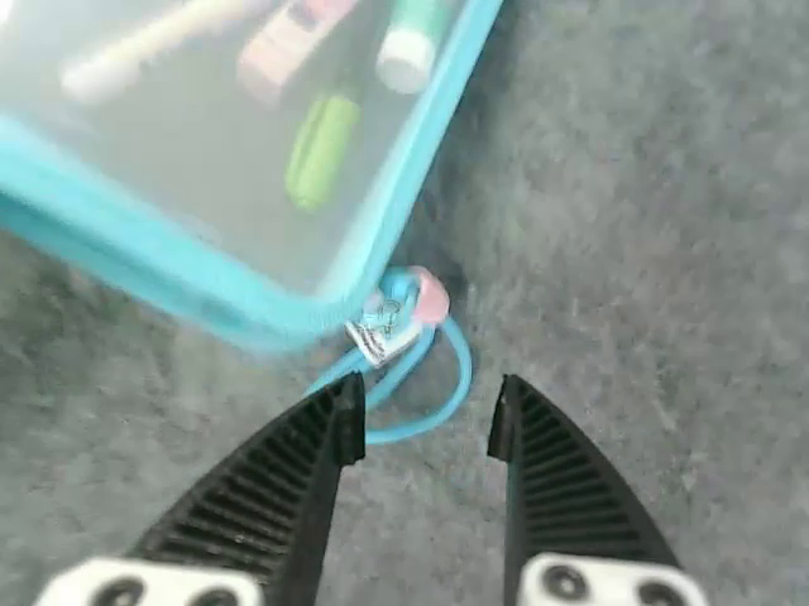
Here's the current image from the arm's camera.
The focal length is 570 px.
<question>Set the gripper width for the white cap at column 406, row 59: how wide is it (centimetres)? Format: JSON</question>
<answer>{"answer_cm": 2.1}</answer>
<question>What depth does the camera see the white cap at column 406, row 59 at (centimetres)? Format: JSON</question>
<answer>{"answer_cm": 20.4}</answer>
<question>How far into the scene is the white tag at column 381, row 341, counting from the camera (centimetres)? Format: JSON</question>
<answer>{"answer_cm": 24.2}</answer>
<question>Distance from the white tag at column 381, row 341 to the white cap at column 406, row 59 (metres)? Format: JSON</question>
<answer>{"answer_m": 0.111}</answer>
